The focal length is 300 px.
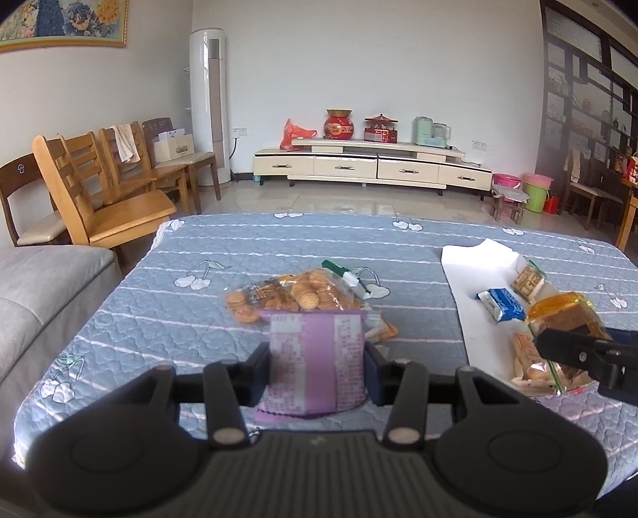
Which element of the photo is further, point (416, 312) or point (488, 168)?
point (488, 168)

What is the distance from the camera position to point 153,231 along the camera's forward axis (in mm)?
902

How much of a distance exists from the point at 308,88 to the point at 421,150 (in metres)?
1.124

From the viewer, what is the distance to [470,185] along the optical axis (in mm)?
2318

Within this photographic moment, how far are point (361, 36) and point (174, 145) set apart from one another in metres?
1.809

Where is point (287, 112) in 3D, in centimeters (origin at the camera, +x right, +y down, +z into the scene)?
(-27.9, -152.1, 241.9)

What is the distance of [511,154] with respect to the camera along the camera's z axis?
7.330ft

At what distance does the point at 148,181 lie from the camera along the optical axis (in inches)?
58.54

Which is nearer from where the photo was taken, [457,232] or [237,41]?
[457,232]

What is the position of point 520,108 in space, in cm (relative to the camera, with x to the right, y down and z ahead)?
(188.7, -160.9, 198.1)

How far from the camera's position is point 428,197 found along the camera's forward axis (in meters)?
2.368

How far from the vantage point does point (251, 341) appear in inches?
13.08

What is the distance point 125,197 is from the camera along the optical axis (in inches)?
51.12

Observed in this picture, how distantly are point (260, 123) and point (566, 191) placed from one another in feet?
10.145

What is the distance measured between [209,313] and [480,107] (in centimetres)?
283.3

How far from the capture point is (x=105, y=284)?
672 mm

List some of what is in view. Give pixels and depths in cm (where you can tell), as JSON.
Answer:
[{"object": "tall white air conditioner", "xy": [209, 104], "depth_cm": 218.9}, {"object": "grey sofa", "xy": [44, 287]}, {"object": "blue quilted table", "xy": [199, 319], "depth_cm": 36.4}, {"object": "purple snack packet", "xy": [315, 359], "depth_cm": 12.7}, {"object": "low cream cabinet", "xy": [371, 165], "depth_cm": 236.3}, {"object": "green-and-white packet", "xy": [347, 277], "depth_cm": 36.8}]

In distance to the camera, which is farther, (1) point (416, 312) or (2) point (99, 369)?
(1) point (416, 312)
